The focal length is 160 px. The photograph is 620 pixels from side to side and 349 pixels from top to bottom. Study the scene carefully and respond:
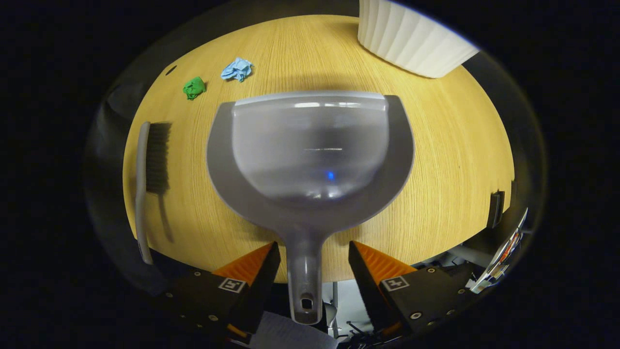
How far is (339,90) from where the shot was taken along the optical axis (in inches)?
5.37

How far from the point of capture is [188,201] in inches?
6.27

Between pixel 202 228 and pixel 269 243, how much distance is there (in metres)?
0.089

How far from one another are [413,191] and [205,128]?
0.259 metres

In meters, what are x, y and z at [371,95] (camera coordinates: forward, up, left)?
(0.136, 0.117, -0.072)

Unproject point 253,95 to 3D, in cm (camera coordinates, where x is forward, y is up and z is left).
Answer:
(15.6, 13.1, 6.4)

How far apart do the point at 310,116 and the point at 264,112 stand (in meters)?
0.048

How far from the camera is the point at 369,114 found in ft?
0.456

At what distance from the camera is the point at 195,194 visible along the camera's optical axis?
0.520 ft

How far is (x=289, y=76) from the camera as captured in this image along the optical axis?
0.504 ft

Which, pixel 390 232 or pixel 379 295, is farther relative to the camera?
pixel 390 232

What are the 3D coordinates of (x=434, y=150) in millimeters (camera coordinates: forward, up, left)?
(141, 53, -155)

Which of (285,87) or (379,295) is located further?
(285,87)

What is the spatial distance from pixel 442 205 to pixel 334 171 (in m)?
0.148

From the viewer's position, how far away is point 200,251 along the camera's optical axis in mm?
161

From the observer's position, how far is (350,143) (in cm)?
14.5

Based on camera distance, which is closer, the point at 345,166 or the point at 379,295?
the point at 379,295

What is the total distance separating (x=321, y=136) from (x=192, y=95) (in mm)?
214

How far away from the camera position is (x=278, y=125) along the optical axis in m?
0.146

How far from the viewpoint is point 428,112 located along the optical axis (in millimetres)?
139

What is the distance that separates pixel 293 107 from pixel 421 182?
16.3 centimetres
